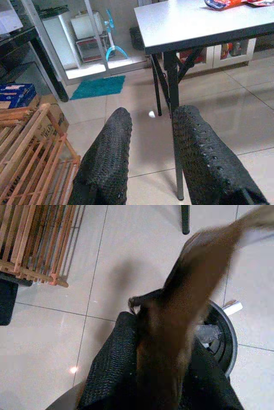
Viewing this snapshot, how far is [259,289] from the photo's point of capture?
62.2cm

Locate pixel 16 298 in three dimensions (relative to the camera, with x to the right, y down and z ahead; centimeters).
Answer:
(-64.5, -3.8, 92.1)

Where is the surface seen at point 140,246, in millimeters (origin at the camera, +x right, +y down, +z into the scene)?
(16, -258, 749)

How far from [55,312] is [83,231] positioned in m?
0.420

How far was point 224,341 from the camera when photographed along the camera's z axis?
47.5 cm

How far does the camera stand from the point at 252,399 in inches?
23.38

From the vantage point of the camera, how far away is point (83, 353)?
78.3cm

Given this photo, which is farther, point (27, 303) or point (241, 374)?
point (27, 303)

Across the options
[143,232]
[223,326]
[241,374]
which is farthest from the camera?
[143,232]

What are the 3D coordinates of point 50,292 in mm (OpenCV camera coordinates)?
(-430, -65, 860)

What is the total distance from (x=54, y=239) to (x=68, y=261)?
0.407 feet

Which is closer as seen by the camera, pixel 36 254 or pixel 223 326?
pixel 223 326

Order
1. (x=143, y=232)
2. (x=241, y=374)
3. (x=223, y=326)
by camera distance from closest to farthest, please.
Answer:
(x=223, y=326)
(x=241, y=374)
(x=143, y=232)

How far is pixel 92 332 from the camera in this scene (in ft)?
2.552

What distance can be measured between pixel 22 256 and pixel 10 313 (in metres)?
0.452

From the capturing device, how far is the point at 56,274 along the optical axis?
773 mm

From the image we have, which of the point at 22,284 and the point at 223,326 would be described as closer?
the point at 223,326

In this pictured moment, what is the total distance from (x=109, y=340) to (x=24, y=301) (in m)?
1.014

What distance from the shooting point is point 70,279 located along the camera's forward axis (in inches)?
32.85

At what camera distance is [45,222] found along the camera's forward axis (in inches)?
32.72

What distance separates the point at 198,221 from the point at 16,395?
3.819 ft

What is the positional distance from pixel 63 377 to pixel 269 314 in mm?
882

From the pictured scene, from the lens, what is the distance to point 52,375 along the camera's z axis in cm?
81.3
